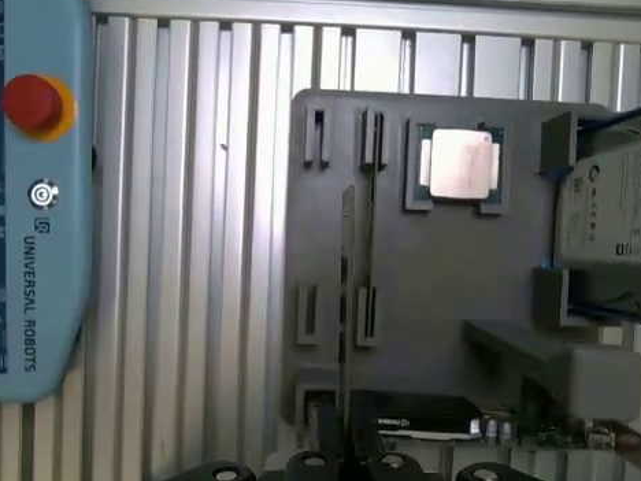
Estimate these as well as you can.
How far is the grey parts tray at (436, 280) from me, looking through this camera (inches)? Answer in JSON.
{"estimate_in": 13.8}
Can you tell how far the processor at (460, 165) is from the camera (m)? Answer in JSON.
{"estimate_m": 0.338}
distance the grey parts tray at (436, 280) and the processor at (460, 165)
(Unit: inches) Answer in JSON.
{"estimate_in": 2.9}
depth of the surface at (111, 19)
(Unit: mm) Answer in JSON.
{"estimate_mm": 349}
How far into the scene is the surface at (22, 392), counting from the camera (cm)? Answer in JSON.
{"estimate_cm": 30.6}
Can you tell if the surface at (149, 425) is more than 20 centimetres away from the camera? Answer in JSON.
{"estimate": true}
